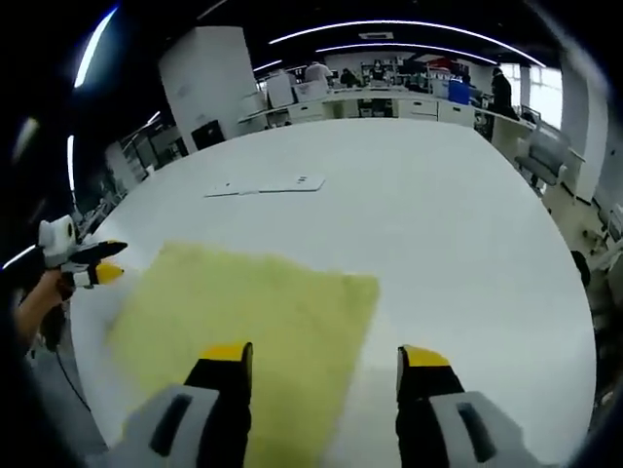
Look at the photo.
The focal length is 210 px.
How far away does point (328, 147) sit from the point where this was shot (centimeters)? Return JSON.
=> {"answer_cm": 46.5}
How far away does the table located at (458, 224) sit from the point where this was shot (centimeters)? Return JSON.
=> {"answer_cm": 21.9}
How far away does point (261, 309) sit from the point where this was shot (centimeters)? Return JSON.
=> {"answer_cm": 18.6}
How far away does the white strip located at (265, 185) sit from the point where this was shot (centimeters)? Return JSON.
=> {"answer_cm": 38.0}
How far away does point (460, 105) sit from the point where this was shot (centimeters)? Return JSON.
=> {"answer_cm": 128.4}
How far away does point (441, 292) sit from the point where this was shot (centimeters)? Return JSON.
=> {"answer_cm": 16.8}
